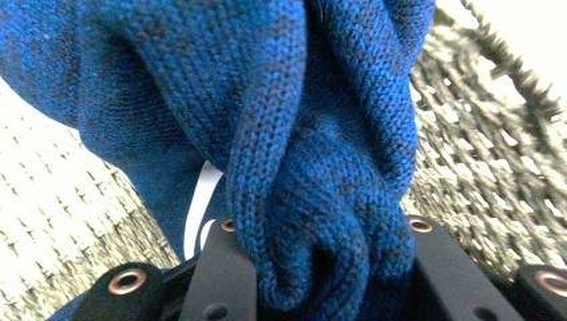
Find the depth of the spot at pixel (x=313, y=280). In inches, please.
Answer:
about 2.6in
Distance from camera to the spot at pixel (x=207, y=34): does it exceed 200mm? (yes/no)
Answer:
no
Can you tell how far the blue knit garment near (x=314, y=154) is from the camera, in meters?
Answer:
about 0.067m
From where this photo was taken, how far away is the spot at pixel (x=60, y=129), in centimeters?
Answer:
about 16.3cm
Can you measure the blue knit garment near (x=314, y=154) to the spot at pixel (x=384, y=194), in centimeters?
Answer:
about 1.8cm
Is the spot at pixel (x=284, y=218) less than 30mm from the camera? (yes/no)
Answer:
no
